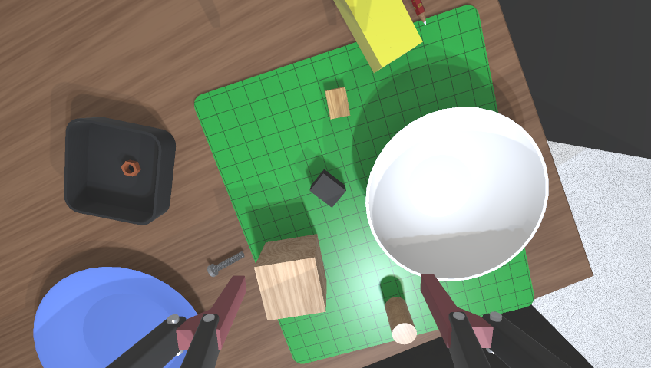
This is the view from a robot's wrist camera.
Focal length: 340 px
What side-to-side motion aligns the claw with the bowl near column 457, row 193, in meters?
Right: 0.144 m.
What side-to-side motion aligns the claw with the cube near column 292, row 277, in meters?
Left: 0.040 m.
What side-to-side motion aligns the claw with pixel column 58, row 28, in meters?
Left: 0.290 m.
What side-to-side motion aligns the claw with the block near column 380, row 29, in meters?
Right: 0.042 m.
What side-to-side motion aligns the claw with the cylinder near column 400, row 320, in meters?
Right: 0.077 m.
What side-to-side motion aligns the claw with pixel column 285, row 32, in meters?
Left: 0.048 m.
